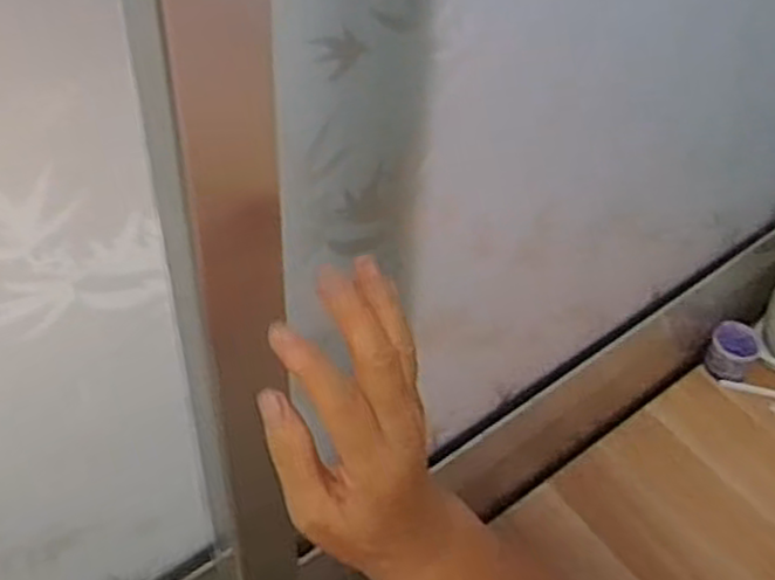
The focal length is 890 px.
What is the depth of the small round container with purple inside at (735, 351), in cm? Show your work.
Edge pixels: (731, 320), (732, 381)
True size: about 7.0 cm
Apparent size = sqrt((732 - 731)^2 + (381 - 320)^2) = 61 px
Depth = focal length * true size / apparent size = 890 * 7.0 / 61 = 102.1 cm
